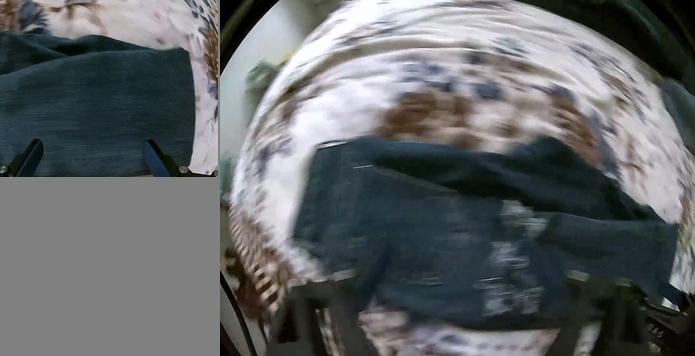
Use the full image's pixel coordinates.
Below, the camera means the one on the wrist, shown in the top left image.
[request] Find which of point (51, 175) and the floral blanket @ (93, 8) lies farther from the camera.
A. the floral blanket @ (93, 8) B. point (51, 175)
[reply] A
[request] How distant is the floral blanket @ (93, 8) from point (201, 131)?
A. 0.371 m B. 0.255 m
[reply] B
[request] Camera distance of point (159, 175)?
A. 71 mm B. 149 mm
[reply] A
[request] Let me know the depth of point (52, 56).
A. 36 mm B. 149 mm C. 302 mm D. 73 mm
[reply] B
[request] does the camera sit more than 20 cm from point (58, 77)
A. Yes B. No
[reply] B
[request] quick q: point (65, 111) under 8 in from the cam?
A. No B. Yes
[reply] B
